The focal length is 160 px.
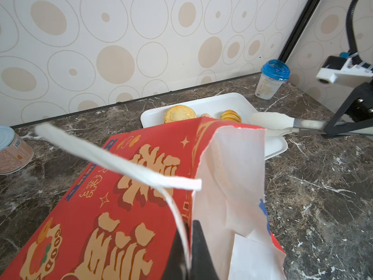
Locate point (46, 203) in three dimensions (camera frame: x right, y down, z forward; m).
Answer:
(-0.275, 0.118, 0.311)

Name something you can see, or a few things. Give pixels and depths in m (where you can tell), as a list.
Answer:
- blue-lidded cup (273, 79): 0.535 m
- white cord handle (116, 162)

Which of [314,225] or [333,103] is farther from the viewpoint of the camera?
[333,103]

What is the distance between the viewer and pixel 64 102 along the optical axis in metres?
0.462

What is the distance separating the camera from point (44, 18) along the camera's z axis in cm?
33.7

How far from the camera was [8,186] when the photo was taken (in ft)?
1.061

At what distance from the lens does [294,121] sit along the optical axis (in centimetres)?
30.3

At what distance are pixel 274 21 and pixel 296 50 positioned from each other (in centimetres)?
20.3

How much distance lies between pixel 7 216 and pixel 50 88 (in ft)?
0.956

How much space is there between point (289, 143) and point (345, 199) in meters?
0.179

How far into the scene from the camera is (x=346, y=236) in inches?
12.97

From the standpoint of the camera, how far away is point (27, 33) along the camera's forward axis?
339 mm

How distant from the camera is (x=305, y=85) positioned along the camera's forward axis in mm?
728

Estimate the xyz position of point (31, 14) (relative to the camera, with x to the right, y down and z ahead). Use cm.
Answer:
(-31.6, -24.0, 32.4)

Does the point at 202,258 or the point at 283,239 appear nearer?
the point at 202,258

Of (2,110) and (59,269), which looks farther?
(2,110)

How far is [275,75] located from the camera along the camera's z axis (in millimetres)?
526

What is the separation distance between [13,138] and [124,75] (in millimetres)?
296
